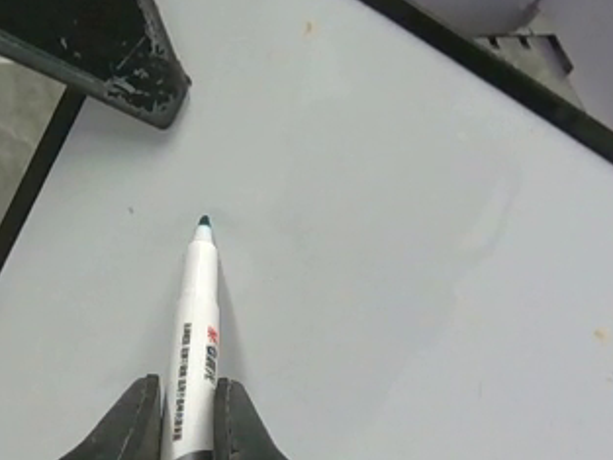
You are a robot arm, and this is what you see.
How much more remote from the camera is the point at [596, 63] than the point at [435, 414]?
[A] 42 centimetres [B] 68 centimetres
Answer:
[A] 42 centimetres
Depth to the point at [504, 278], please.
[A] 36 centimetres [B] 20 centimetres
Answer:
[B] 20 centimetres
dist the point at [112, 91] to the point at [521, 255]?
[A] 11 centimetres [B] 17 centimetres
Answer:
[A] 11 centimetres
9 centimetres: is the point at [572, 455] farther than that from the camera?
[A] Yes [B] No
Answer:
[A] Yes
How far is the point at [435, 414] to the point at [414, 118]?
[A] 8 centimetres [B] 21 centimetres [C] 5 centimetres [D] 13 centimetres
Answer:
[A] 8 centimetres
